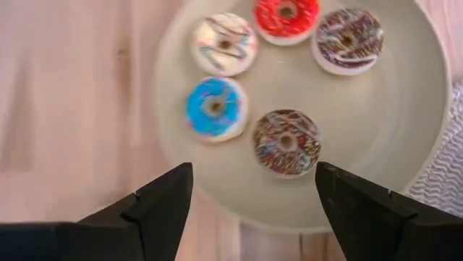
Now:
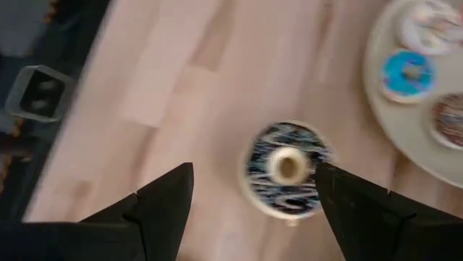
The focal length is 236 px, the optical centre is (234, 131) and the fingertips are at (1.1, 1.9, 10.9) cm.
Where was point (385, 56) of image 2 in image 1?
[185, 95]
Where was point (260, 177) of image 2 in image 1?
out of view
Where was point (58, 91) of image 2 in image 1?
out of view
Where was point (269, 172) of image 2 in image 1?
out of view
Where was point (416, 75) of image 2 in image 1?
[222, 105]
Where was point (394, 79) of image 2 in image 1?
[197, 120]
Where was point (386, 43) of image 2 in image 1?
[182, 80]
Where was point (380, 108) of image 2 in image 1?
[197, 156]
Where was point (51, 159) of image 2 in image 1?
out of view
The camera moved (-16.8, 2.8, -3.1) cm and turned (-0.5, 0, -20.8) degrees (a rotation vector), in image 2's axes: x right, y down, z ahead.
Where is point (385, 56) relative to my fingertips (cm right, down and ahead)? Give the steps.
Same point in image 1: (185, 95)
Lens distortion: small
With the camera's turn undone = (185, 95) rotated by (0.5, 0, 20.8) degrees = (201, 78)
Disparity in x = 201 - 385 = -184 px
Pixels from centre = 201 - 234 = -33 px
Depth = (focal length * move right - pixels from centre * move ahead) / disparity = (236 * (-16.8) - (-33) * (-3.1)) / (-184) = (-3964.8 - 102.3) / (-184) = -4067.1 / (-184) = 22.1 cm
Right of the camera: about 14.3 cm
Down from the camera: about -7.1 cm
Offset = (right, down, depth) - fingertips = (14.3, -7.1, 22.1) - (1.1, 1.9, 10.9) = (13.2, -9.0, 11.2) cm
If I closed now, would that point be between the fingertips? no
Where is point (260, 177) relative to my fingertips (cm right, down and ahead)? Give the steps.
Same point in image 1: out of view, so can't triangulate
Estimated depth: about 19.2 cm
Right of the camera = (x - centre x) * depth / focal length = (260 - 234) * 19.2 / 236 = 2.1 cm
Down from the camera = (y - centre y) * depth / focal length = (177 - 131) * 19.2 / 236 = 3.7 cm
Offset = (right, down, depth) - fingertips = (2.1, 3.7, 19.2) - (1.1, 1.9, 10.9) = (1.0, 1.8, 8.3) cm
If I closed now, would that point be between the fingertips? no
